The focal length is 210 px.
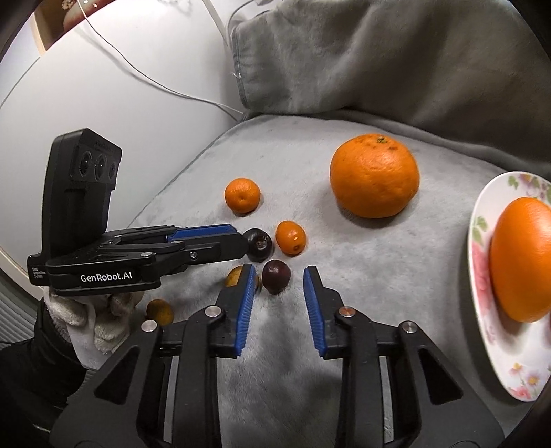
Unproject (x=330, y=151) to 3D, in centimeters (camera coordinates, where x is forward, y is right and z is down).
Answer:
(23.4, 6.2, -7.7)

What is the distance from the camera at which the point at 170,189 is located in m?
0.33

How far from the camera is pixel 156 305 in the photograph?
15.6 centimetres

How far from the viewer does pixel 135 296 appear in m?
0.14

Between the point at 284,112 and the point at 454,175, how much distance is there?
28.6 cm

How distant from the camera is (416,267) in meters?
0.12

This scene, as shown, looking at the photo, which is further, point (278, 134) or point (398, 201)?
point (278, 134)

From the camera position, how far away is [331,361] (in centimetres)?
10.5

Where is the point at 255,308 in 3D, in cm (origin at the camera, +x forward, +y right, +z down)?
(14.8, -1.6, 6.8)

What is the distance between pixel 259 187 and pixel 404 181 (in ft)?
0.52

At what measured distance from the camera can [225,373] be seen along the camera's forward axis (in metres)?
0.12

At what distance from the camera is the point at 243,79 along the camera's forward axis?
0.30 m

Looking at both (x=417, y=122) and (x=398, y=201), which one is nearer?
(x=398, y=201)

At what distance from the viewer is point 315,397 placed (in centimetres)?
9.1

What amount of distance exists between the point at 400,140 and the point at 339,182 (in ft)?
0.43

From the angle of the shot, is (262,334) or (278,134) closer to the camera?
(262,334)

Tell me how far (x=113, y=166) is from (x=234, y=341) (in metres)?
0.18
